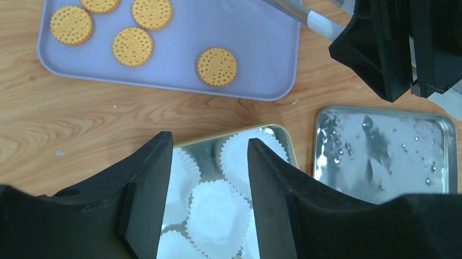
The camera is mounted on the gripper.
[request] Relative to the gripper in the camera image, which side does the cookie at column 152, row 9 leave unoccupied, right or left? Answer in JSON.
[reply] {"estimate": "right"}
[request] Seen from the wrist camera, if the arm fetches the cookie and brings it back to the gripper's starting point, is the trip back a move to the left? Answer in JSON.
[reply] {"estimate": "no"}
